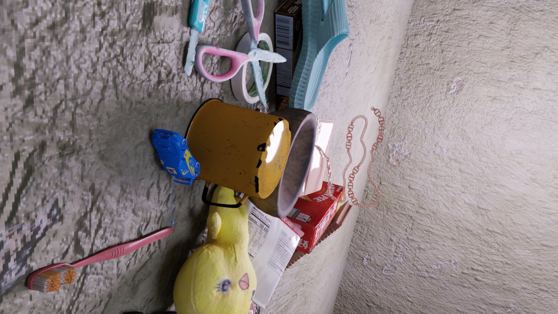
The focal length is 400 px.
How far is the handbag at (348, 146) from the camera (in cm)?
76.1
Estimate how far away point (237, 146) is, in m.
0.423
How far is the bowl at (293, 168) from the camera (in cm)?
59.3
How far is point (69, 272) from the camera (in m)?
0.369
